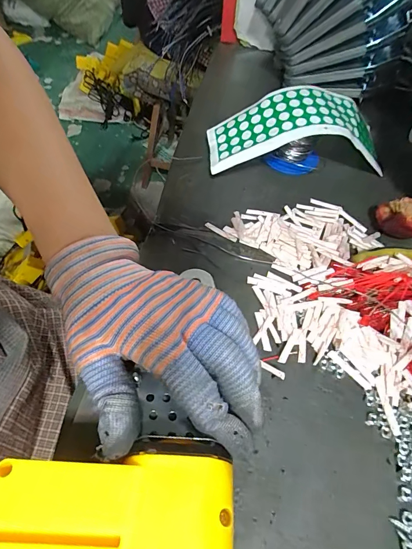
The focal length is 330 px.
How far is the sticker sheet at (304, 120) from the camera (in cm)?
34.1
